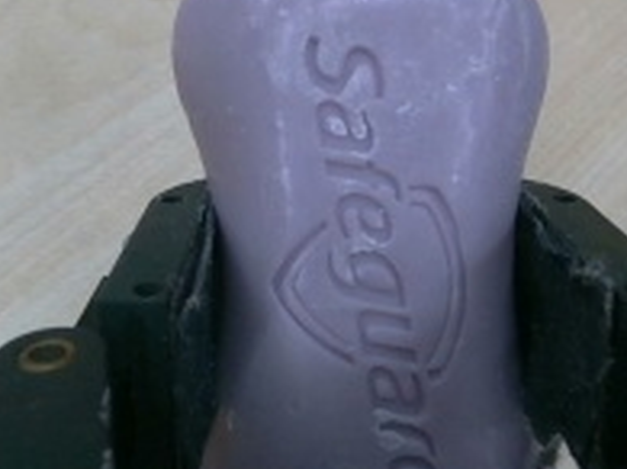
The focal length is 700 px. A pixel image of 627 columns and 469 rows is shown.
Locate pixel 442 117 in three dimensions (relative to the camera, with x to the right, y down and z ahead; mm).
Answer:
(15, -14, 81)

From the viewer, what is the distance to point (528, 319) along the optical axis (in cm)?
8.8

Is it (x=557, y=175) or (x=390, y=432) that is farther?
(x=557, y=175)

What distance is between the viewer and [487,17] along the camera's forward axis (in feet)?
0.264

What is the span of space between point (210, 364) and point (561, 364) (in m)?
0.041

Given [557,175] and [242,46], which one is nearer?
[242,46]

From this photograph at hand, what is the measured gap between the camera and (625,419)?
0.074 metres

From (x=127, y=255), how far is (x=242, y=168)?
0.017 meters

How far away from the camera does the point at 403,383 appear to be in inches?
3.28

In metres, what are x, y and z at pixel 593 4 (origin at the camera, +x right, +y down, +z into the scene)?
(0.079, -0.065, 0.192)

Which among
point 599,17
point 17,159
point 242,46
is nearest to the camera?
point 242,46

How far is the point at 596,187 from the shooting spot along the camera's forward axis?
182mm

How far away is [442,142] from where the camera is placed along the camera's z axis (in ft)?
0.267

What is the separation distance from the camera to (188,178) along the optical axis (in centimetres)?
16.6

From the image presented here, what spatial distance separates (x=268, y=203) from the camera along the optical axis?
0.083 metres

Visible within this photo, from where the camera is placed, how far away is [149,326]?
71 mm

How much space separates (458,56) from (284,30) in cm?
2.0

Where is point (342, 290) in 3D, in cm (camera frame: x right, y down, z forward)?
(0.3, 0.6, 8.3)

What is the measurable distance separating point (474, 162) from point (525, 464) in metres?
0.038

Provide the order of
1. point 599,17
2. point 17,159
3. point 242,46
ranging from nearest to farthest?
1. point 242,46
2. point 17,159
3. point 599,17

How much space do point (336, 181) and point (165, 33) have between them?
0.107m

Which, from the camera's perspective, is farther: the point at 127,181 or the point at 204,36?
the point at 127,181
